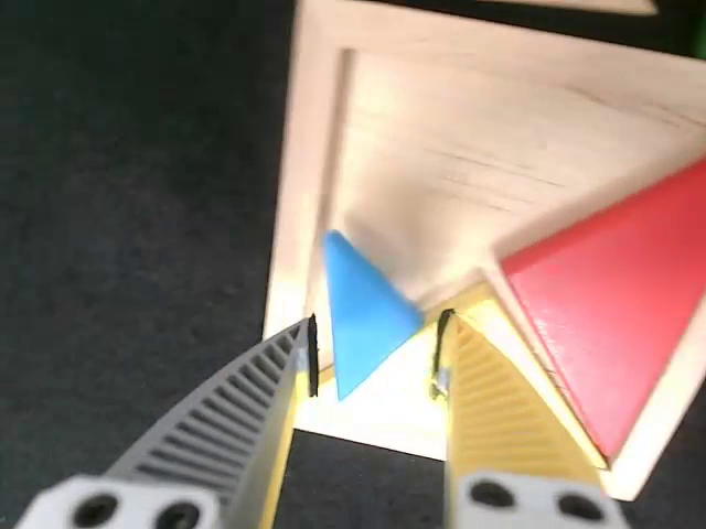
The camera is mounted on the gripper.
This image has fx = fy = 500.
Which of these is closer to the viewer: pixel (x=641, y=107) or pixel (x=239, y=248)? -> It's pixel (x=641, y=107).
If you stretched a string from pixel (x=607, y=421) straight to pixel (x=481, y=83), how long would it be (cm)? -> Around 10.1 cm.
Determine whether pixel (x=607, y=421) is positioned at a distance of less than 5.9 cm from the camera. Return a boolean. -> false
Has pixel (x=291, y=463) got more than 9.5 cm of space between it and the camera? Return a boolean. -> true
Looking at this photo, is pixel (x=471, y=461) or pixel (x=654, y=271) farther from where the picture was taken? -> Farther: pixel (x=654, y=271)
